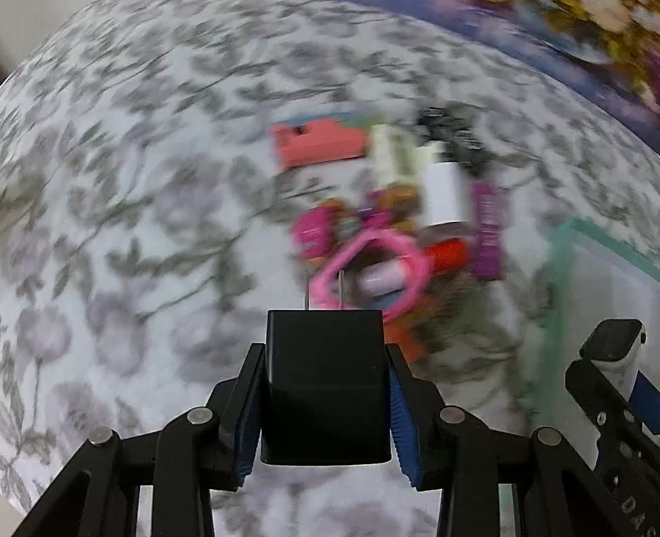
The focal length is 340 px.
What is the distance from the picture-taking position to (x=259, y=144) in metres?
0.251

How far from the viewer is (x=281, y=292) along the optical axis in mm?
213

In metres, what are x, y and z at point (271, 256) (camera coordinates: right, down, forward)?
(-0.039, -0.008, 0.221)

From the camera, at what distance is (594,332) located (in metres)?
0.136

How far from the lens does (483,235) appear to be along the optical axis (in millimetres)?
229

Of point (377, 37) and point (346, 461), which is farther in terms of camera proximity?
point (377, 37)

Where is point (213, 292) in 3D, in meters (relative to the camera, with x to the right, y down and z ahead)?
(-0.076, 0.016, 0.209)

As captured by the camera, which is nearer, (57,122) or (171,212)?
(171,212)

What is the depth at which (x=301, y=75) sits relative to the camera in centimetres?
28.5

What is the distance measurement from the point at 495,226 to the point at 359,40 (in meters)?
0.254

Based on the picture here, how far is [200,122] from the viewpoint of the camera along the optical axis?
254 mm

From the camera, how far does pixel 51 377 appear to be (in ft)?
0.572

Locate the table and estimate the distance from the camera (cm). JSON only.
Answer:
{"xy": [115, 195], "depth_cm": 22.6}

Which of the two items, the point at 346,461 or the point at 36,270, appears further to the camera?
the point at 36,270

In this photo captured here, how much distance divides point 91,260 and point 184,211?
0.084m

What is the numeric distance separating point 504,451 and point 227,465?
6.5cm

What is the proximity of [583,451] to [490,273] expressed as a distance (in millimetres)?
175

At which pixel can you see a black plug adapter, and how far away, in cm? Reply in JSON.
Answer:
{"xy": [325, 400], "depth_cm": 9.5}

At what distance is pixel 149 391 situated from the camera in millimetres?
183
